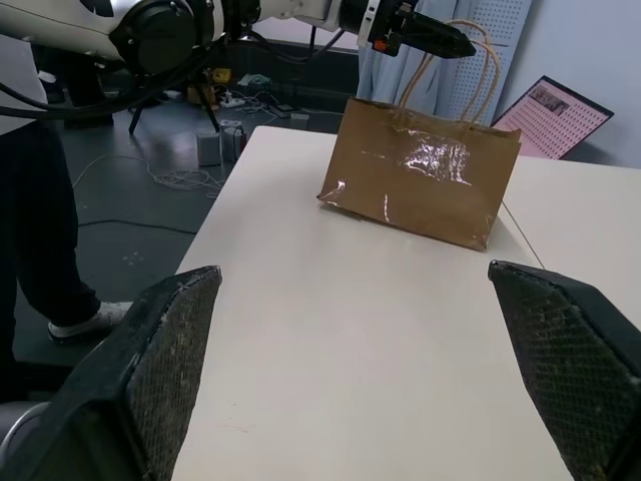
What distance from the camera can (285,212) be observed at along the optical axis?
473 millimetres

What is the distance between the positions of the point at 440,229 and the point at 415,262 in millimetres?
60

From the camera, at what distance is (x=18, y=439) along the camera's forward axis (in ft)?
1.020

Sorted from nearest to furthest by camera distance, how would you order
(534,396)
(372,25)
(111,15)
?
(534,396)
(111,15)
(372,25)

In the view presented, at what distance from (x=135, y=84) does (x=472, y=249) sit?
1.248 ft

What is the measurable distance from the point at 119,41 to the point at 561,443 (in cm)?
34.6

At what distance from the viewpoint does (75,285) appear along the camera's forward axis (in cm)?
107.3

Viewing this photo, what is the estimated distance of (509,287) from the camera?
9.3 cm

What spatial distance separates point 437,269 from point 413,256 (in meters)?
0.029

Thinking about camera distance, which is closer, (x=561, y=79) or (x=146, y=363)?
(x=146, y=363)

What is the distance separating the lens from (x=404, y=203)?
0.457 metres

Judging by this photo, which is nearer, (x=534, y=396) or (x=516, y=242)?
(x=534, y=396)

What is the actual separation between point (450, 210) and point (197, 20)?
0.315m

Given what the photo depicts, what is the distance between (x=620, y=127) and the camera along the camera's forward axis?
877mm

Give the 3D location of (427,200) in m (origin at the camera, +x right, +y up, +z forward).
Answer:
(0.126, 0.047, 0.451)

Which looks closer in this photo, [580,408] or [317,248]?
[580,408]

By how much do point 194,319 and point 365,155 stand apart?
400 mm

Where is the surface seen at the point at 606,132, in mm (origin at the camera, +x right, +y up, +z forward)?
(680, 258, 919)

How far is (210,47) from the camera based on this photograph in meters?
0.347

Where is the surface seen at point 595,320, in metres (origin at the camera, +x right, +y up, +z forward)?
(0.048, -0.013, 0.067)

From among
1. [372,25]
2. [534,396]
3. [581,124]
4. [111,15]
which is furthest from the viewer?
[581,124]

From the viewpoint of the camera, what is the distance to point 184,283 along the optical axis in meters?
0.083

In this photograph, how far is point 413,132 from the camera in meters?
0.445
